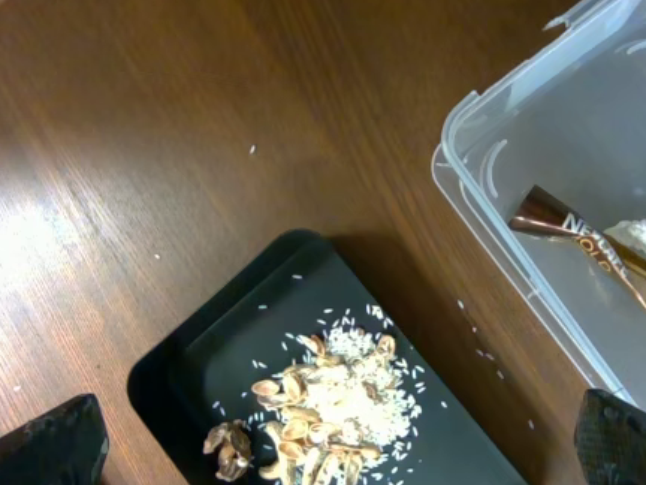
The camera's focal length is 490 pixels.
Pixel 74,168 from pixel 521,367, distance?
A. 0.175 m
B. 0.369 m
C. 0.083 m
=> B
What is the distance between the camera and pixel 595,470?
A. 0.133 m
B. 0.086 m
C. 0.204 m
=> B
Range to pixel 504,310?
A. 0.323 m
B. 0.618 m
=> A
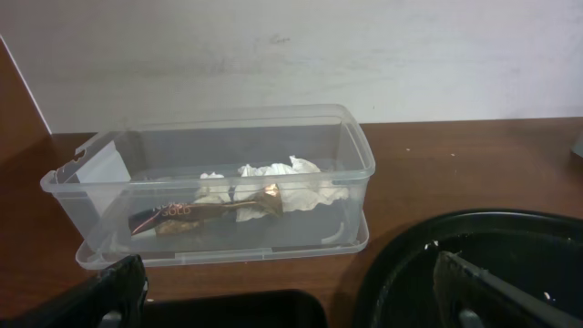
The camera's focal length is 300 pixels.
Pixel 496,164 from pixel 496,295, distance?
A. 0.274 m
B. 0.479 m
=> B
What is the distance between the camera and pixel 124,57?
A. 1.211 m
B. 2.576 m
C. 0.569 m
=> C
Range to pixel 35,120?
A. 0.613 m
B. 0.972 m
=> A
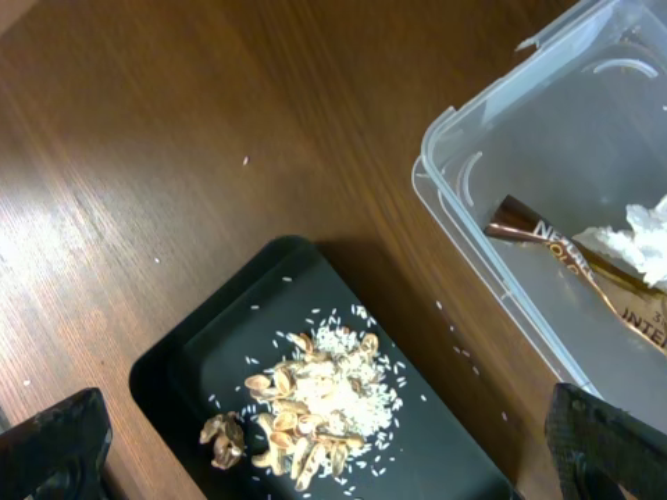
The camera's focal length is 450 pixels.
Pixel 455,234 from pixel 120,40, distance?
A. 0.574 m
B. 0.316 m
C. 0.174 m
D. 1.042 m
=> B
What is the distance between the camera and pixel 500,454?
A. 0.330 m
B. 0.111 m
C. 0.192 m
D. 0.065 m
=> A
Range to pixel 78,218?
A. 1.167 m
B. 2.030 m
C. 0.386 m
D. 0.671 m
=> C
